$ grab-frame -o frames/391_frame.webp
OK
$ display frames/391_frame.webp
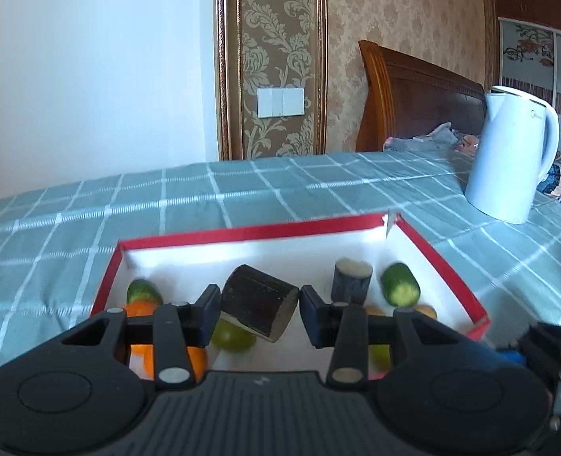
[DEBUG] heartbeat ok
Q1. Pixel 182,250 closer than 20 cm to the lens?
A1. No

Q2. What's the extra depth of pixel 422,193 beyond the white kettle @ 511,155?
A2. 11.9 cm

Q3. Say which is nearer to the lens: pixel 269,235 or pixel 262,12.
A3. Pixel 269,235

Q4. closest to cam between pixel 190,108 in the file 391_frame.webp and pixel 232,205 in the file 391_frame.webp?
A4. Pixel 232,205 in the file 391_frame.webp

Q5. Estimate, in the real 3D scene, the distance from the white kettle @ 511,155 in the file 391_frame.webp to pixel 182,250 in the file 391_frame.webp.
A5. 52.5 cm

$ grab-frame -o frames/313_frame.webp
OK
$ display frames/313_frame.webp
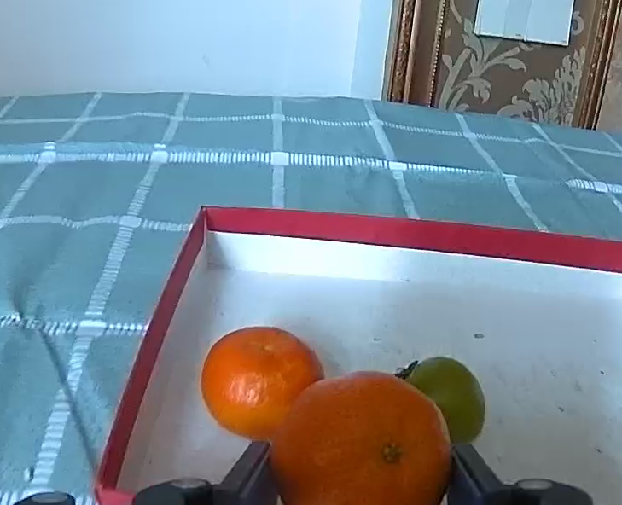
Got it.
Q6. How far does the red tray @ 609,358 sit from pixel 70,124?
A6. 45.8 cm

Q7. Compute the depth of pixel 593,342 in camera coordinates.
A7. 29.5 cm

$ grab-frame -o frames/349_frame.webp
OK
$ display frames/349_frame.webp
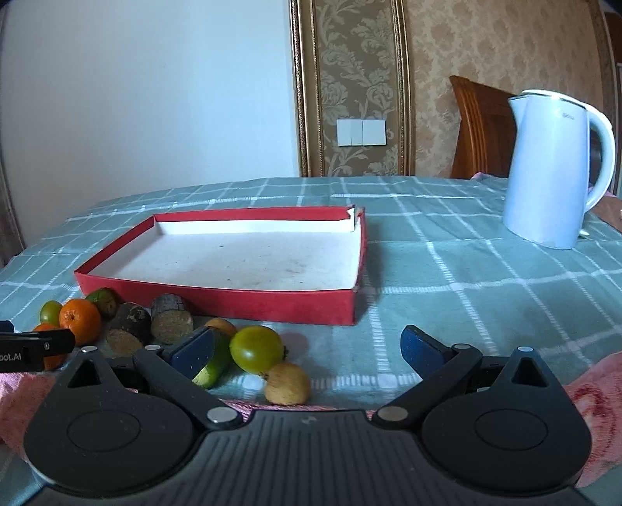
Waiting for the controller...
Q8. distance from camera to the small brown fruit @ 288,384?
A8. 15.0 cm

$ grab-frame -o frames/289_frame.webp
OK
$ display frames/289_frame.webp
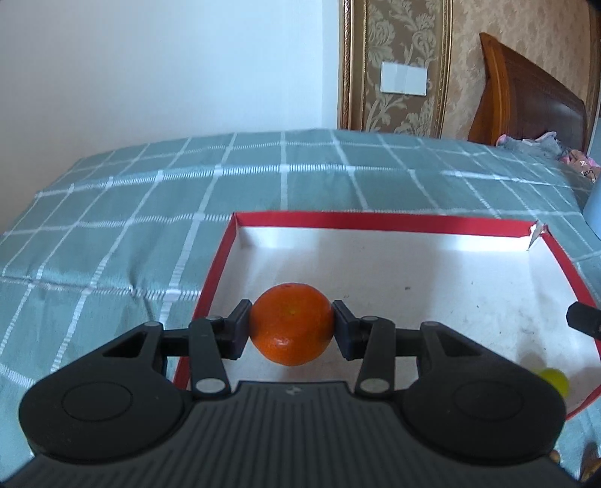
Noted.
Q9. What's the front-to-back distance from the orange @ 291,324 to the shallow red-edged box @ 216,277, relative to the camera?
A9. 6.2 cm

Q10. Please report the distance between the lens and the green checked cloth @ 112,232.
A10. 26.3 cm

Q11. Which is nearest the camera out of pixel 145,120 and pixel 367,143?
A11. Pixel 367,143

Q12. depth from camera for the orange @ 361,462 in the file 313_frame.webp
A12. 12.4 cm

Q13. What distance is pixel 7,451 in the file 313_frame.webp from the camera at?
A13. 21.1 cm

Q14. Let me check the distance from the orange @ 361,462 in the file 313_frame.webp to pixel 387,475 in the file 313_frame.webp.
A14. 0.6 cm

